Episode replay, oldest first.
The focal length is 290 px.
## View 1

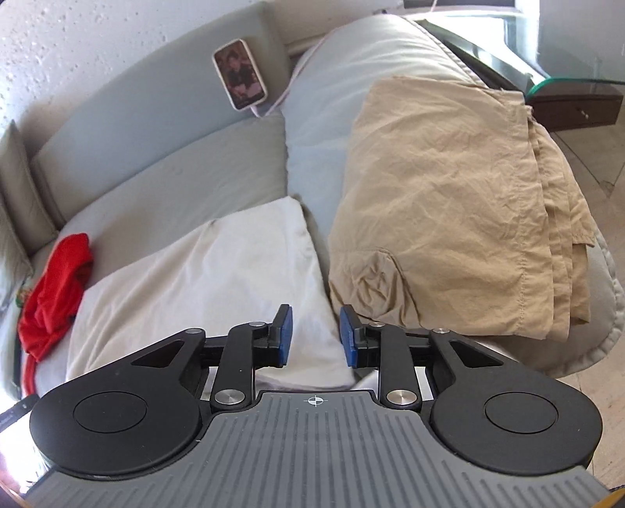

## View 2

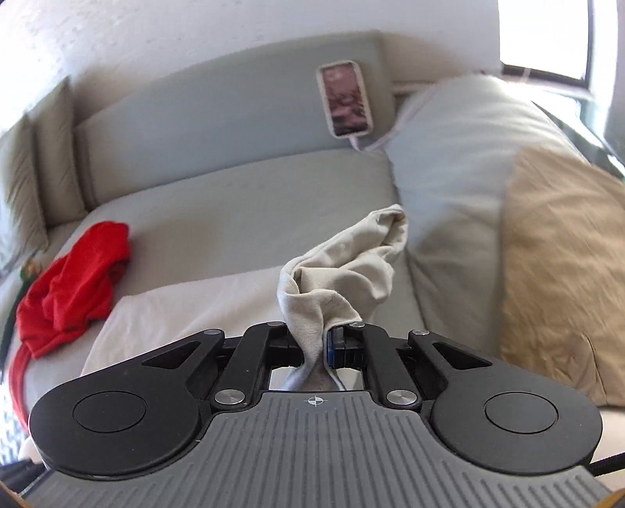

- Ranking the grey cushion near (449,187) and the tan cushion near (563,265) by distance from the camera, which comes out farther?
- the grey cushion
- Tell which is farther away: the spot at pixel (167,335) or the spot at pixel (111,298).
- the spot at pixel (111,298)
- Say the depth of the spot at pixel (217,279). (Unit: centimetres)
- 29.9 centimeters
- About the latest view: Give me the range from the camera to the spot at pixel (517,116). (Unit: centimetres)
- 29.6 centimeters
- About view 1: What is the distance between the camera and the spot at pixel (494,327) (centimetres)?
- 13.9 centimeters
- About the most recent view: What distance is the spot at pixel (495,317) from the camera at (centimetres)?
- 19.5 centimeters
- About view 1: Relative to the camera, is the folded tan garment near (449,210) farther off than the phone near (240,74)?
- no
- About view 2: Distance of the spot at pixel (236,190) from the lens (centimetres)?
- 44.3 centimeters
